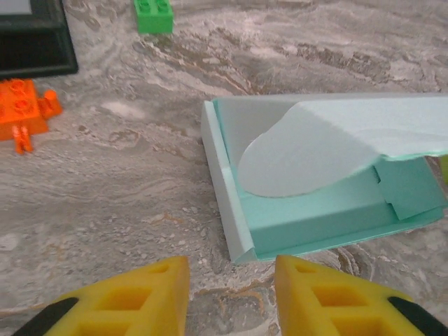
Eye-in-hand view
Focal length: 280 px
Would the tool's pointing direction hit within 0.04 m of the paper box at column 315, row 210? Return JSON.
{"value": false}
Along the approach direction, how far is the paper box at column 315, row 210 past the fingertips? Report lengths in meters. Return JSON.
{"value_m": 0.108}
